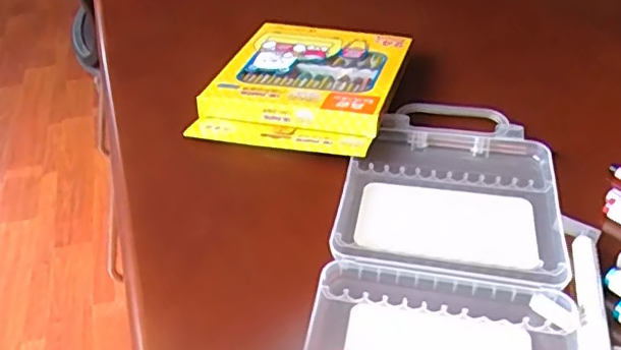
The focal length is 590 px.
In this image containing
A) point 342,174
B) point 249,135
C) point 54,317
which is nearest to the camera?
point 342,174

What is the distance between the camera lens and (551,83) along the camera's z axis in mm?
582

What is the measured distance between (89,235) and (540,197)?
1.094 meters

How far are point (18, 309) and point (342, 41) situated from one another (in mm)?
991

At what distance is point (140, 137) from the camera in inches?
19.40

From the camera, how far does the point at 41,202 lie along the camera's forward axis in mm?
1400

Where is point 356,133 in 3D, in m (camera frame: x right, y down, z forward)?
(0.038, -0.034, 0.492)

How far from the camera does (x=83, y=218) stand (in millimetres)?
1344

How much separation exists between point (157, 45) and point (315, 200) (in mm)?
495

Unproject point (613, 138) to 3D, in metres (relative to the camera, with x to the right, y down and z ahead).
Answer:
(0.260, -0.031, 0.509)

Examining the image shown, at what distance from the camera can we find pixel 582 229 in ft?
1.357

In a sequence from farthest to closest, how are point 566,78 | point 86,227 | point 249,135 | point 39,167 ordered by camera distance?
point 39,167
point 86,227
point 566,78
point 249,135

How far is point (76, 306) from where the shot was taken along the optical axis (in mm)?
1220

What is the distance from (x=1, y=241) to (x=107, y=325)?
0.381m

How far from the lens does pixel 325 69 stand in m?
0.568

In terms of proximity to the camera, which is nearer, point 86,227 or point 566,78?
point 566,78

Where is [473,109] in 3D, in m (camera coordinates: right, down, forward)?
(0.141, -0.057, 0.511)

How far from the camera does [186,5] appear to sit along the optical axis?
870 millimetres

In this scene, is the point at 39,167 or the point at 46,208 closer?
the point at 46,208

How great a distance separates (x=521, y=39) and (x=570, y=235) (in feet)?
1.048

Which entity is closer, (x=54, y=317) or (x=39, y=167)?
(x=54, y=317)

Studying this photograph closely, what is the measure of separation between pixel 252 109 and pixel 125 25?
1.196 ft

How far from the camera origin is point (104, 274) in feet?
4.203
